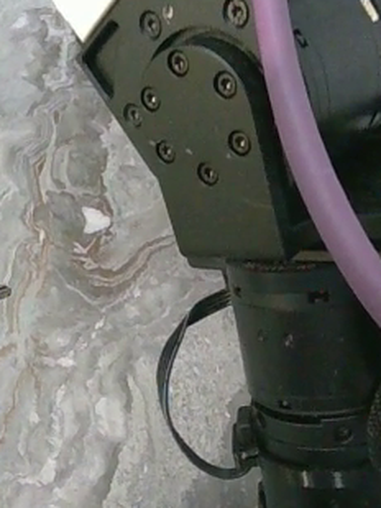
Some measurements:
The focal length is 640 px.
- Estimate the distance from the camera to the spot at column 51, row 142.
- 0.430 metres
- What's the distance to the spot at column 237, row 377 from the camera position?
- 0.355 metres
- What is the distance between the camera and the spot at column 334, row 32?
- 0.157 metres
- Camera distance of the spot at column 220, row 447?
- 0.322 metres
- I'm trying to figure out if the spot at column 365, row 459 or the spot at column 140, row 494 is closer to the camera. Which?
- the spot at column 365, row 459
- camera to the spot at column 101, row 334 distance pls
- 0.343 metres
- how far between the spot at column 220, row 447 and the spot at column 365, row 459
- 0.144 metres
